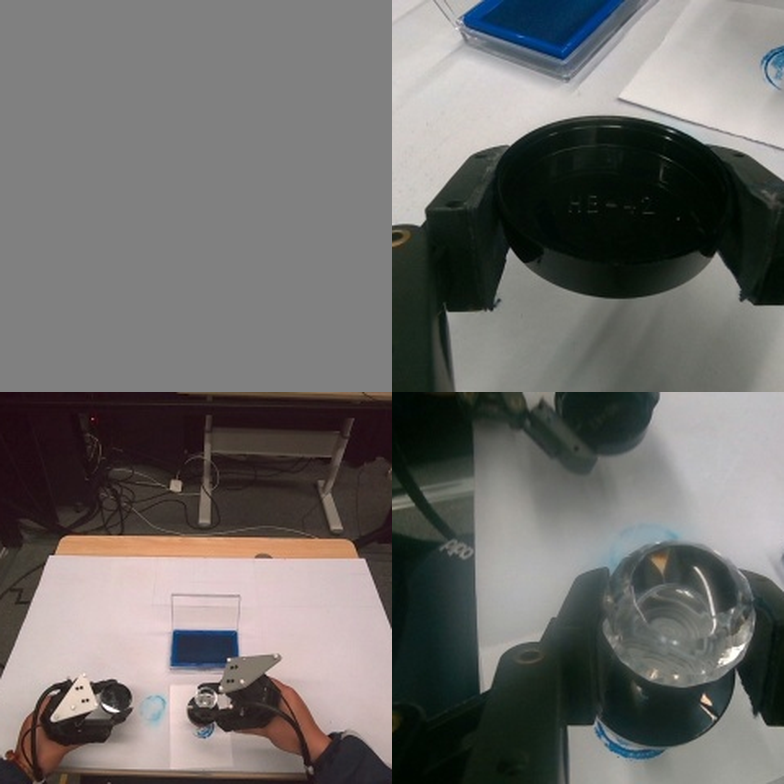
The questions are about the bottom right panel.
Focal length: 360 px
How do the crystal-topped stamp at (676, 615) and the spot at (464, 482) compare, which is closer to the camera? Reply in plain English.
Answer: The nearer to the camera, of the crystal-topped stamp at (676, 615) and the spot at (464, 482), is the crystal-topped stamp at (676, 615).
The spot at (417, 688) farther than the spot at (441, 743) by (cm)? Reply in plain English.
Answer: Seen from the camera, the spot at (417, 688) lies further off than the spot at (441, 743) by about 15 centimeters.
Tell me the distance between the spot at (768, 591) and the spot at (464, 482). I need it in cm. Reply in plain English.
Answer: The real-world distance between the spot at (768, 591) and the spot at (464, 482) is approximately 128 centimeters.
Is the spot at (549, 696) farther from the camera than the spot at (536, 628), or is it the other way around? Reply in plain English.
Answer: Between the spot at (549, 696) and the spot at (536, 628), the one lying at greater depth is the spot at (536, 628).
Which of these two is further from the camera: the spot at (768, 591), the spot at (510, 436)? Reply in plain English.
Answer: Of the spot at (768, 591) and the spot at (510, 436), the one farther from the camera is the spot at (510, 436).
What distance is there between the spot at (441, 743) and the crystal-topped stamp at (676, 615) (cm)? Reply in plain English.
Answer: The crystal-topped stamp at (676, 615) lies at a distance from the spot at (441, 743) of about 5 centimeters.
